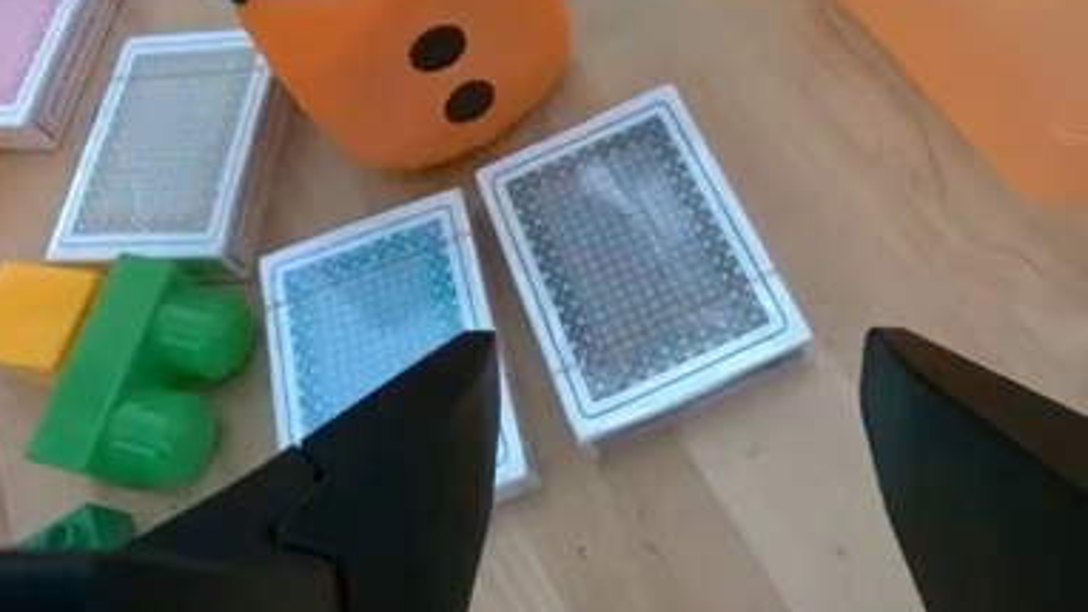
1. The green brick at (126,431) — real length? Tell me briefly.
Judging from the image, the green brick at (126,431) is about 60 mm long.
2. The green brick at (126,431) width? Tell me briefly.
To grasp the green brick at (126,431), the gripper must open about 41 mm.
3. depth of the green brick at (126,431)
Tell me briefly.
The distance from the camera to the green brick at (126,431) is 254 mm.
